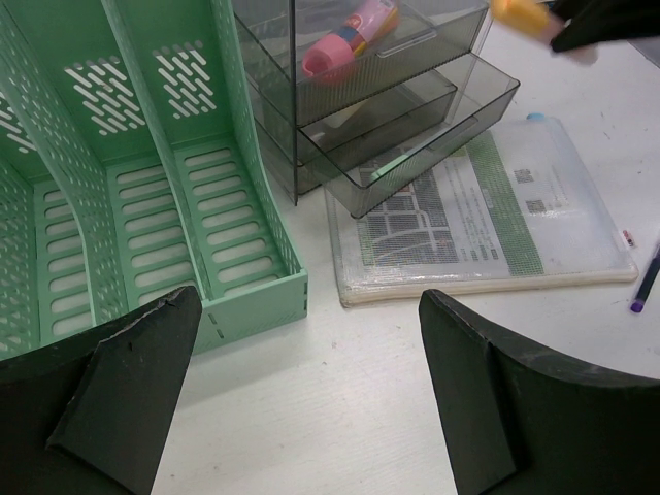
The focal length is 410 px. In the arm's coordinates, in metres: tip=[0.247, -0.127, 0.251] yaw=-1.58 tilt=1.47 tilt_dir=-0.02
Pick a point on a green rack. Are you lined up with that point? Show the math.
Green rack: at (136, 196)
Going straight down, the gripper lands at: (298, 422)
Offset right in the image ≈ -0.191 m
Offset up in the image ≈ 0.234 m
Image right, in the arm's axes = (cos(yaw), sin(yaw)) = (cos(-1.58), sin(-1.58)) = (-0.009, -1.000)
Image up, in the arm's axes = (-sin(yaw), cos(yaw)) = (1.000, -0.009)
Move = offset right · image right + offset up · image up = -0.191 · (-0.009, -1.000) + 0.234 · (1.000, -0.009) = (0.236, 0.189) m
Target = tip + move = (0.247, -0.127) + (0.236, 0.189) = (0.483, 0.062) m
Distance to move = √(0.236² + 0.189²) = 0.302 m
Lined up (within 0.02 m)? 0.302 ≥ 0.02, so no
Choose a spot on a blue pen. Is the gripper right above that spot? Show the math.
Blue pen: at (645, 289)
Going straight down, the gripper lands at: (298, 422)
Offset right in the image ≈ 0.361 m
Offset up in the image ≈ 0.132 m
Image right, in the arm's axes = (cos(yaw), sin(yaw)) = (cos(-1.58), sin(-1.58)) = (-0.009, -1.000)
Image up, in the arm's axes = (-sin(yaw), cos(yaw)) = (1.000, -0.009)
Move = offset right · image right + offset up · image up = 0.361 · (-0.009, -1.000) + 0.132 · (1.000, -0.009) = (0.129, -0.362) m
Target = tip + move = (0.247, -0.127) + (0.129, -0.362) = (0.376, -0.489) m
Distance to move = √(0.129² + (-0.362)²) = 0.384 m
Lined up (within 0.02 m)? 0.384 ≥ 0.02, so no
